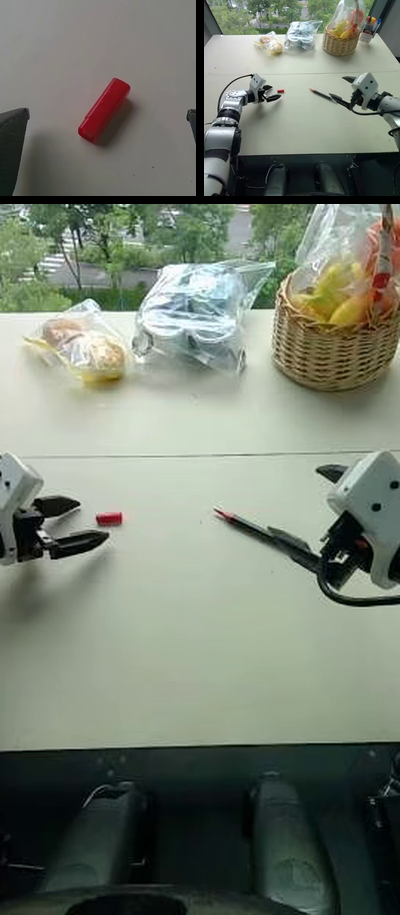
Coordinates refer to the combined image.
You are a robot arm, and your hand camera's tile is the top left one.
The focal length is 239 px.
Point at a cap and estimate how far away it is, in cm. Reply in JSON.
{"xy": [102, 109], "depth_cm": 10.8}
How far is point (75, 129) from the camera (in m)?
0.11
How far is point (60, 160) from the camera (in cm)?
10.5
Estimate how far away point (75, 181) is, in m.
0.10
